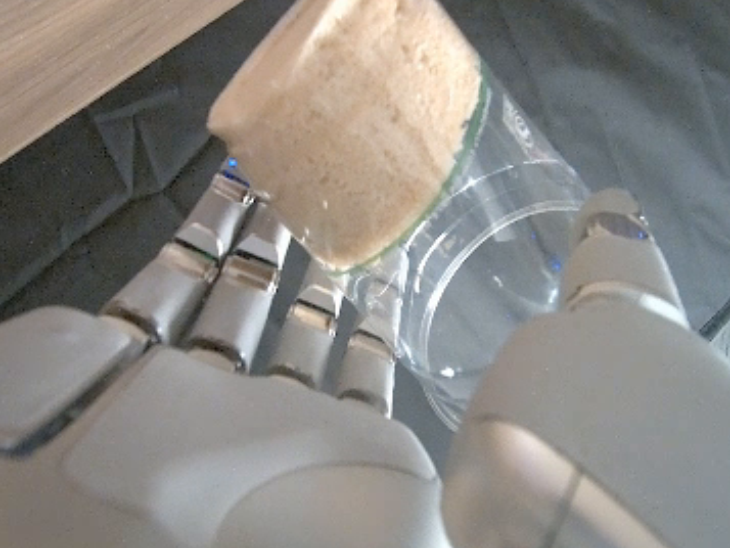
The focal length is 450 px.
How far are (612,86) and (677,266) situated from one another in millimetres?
324

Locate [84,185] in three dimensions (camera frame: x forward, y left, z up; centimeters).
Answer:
(47.7, 30.5, 8.9)

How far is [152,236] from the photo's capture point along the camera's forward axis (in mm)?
510

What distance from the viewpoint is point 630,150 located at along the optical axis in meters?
0.75

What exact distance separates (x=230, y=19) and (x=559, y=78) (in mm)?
473

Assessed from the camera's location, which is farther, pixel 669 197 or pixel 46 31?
pixel 669 197

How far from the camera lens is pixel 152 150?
0.50m

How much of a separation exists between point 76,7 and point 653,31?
80.9cm

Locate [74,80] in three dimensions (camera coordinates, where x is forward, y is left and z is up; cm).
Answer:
(37.9, 25.2, 15.4)

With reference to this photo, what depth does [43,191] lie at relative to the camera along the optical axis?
0.46m

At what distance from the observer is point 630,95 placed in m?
0.74

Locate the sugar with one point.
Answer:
[352,93]

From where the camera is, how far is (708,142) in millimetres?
813

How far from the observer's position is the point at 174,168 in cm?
50.9

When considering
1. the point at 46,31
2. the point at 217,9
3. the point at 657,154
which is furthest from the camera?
the point at 657,154

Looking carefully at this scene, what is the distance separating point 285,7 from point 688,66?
0.67 m

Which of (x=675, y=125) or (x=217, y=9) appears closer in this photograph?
(x=217, y=9)

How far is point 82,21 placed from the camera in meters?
0.31
